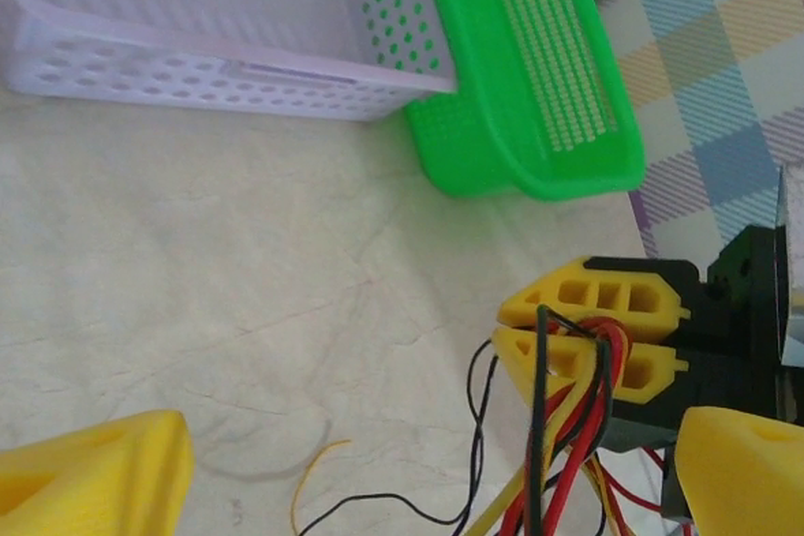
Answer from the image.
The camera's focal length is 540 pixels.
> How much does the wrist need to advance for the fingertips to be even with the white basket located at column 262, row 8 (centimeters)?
33.3 centimeters.
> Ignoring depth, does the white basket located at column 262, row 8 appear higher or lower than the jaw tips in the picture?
Higher.
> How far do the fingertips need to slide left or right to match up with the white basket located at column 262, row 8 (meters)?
0.115 meters left.
